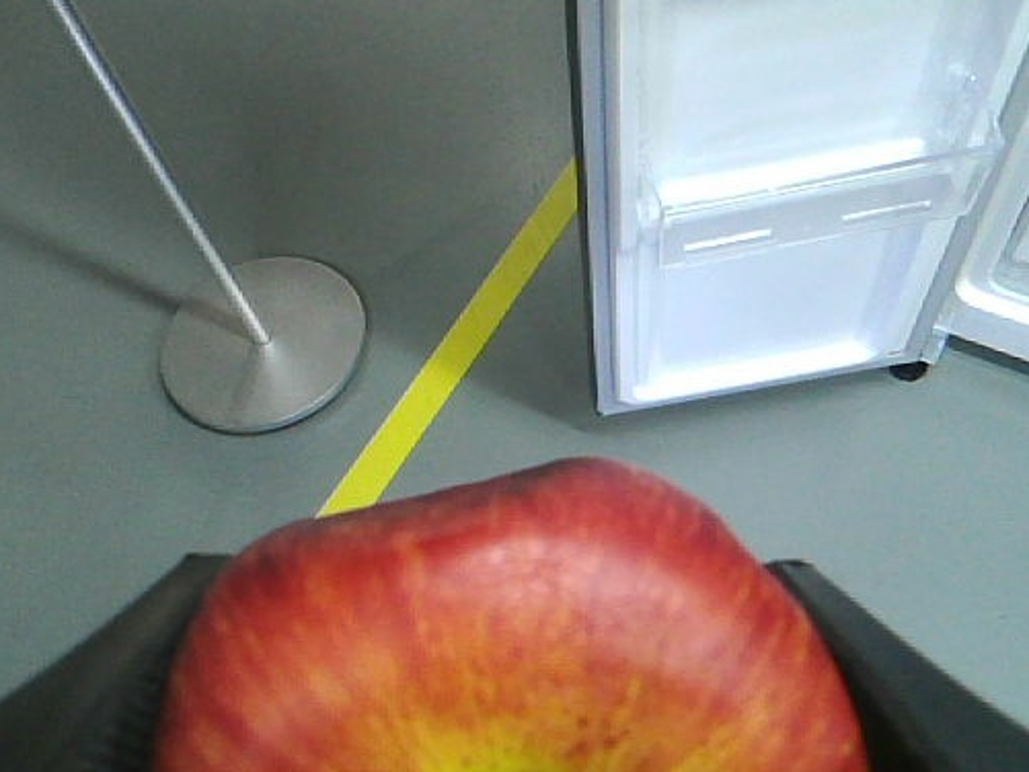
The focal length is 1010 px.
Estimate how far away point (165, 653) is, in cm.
9.3
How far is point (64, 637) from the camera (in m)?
1.200
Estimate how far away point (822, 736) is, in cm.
8.9
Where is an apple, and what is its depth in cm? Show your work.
Location: (530, 686)
Edges: (169, 681), (841, 681)
Span in the image = 841 - 169 = 672 px
Real span ≈ 6.0 cm
Depth = focal length · real span / span in the image = 1010 · 6.0 / 672 = 9.0 cm
